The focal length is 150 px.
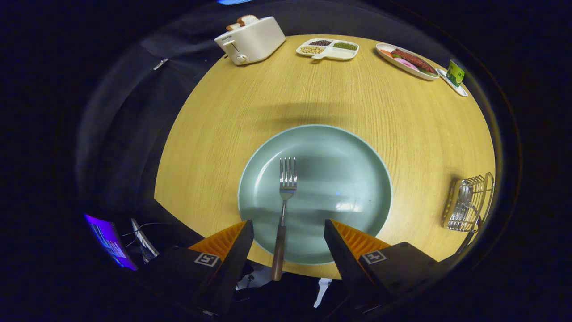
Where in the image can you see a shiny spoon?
(464, 197)

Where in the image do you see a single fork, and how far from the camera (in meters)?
[284, 201], 0.200 meters

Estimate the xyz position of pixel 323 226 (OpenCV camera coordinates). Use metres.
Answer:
(0.046, 0.093, 0.181)

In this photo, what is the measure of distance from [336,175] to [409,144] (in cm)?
14.0

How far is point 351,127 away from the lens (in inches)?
8.17

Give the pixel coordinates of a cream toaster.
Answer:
(252,40)

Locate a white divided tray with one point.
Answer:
(328, 49)

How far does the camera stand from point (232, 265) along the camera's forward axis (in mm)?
70

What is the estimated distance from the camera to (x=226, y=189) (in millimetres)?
240

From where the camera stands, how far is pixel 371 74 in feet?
0.72

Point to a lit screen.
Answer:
(109,241)

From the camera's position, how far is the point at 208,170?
26.2cm

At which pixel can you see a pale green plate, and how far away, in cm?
[348, 179], 18.8 cm

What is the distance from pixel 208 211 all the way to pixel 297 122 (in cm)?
24.9

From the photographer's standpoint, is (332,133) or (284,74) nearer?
(332,133)

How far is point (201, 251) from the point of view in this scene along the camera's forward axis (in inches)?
2.95

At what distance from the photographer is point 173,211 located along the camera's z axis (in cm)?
27.4

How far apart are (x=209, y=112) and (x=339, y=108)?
12.13 inches

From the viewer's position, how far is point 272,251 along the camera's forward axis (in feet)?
0.54

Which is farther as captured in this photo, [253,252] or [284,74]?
[284,74]

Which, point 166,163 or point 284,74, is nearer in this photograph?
point 284,74

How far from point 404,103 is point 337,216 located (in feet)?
0.88

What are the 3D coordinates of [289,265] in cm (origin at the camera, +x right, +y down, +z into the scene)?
(0.1, 17.6, 17.9)
